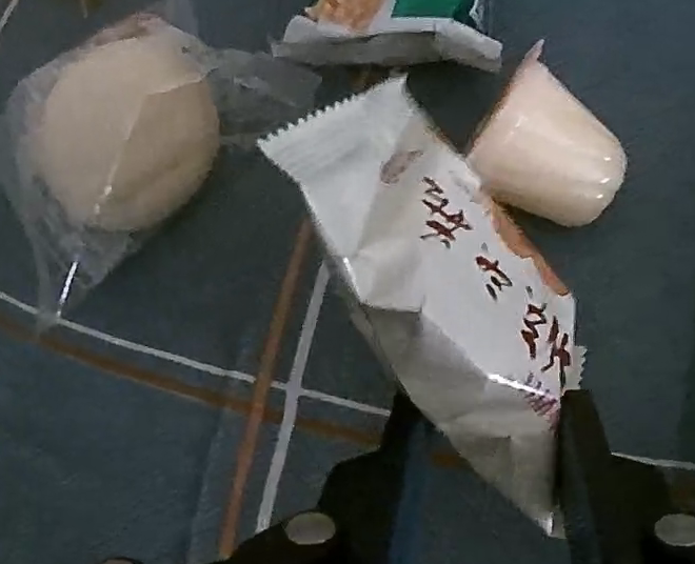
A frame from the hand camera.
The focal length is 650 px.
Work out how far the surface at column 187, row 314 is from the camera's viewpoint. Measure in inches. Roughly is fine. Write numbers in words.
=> seven inches
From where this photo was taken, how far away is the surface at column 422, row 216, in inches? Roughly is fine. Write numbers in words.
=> four inches
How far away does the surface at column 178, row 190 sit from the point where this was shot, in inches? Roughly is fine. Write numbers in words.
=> seven inches
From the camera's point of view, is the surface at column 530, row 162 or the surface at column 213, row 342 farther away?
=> the surface at column 213, row 342
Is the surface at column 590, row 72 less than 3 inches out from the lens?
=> nope
